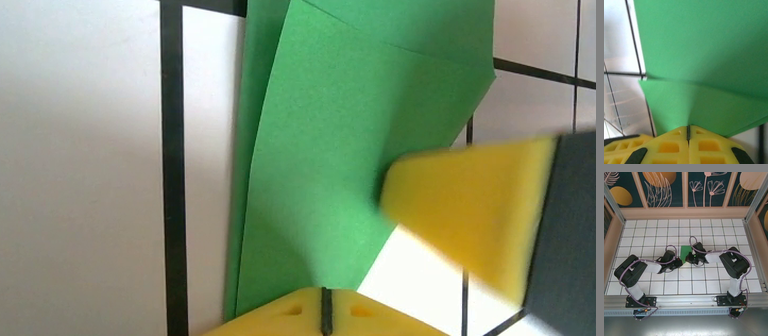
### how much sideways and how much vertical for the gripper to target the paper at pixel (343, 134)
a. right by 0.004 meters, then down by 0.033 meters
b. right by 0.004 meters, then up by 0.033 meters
b

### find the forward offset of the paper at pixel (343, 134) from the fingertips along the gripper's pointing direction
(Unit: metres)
0.023 meters

